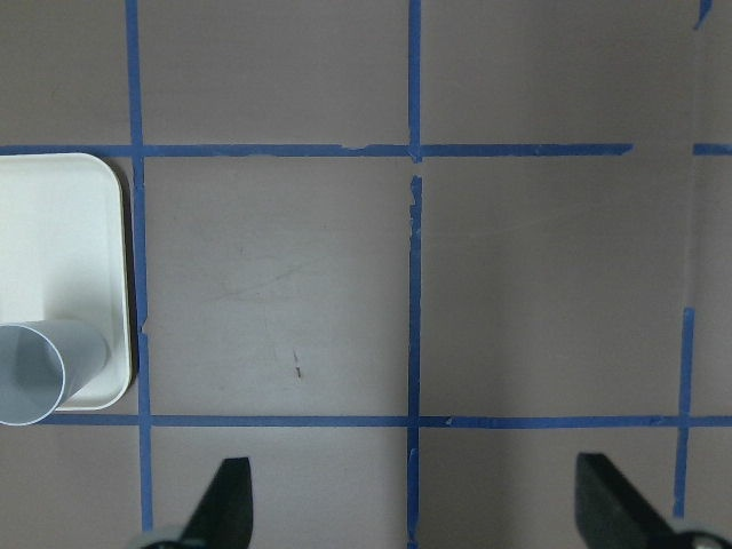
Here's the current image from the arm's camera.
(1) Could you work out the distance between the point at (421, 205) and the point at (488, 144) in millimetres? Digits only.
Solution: 77
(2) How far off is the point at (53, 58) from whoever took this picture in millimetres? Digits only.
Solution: 453
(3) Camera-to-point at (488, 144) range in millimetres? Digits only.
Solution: 456
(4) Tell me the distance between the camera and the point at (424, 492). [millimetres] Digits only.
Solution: 483
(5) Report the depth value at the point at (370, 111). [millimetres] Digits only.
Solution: 454
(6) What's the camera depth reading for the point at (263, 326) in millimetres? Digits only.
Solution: 471
